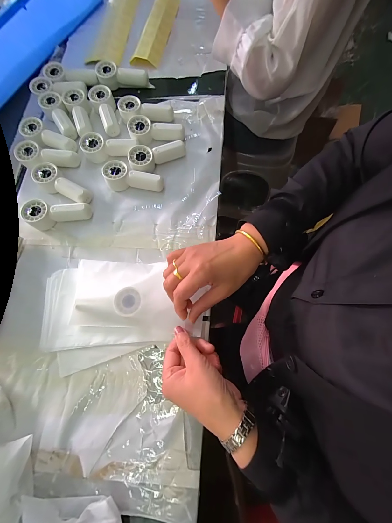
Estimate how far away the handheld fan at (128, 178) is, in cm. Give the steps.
Endpoints: (103, 176), (162, 177)
Physical span ≈ 11.2 cm
Span in the image = √((162 − 103)² + (177 − 176)²) = 59 px
Focal length ≈ 220 px
Depth = focal length × physical span / span in the image = 220 × 11.2 / 59 = 41.8 cm
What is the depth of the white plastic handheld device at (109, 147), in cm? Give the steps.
Endpoints: (79, 143), (128, 152)
Physical span ≈ 9.9 cm
Span in the image = √((128 − 79)² + (152 − 143)²) = 50 px
Depth = focal length × physical span / span in the image = 220 × 9.9 / 50 = 43.6 cm
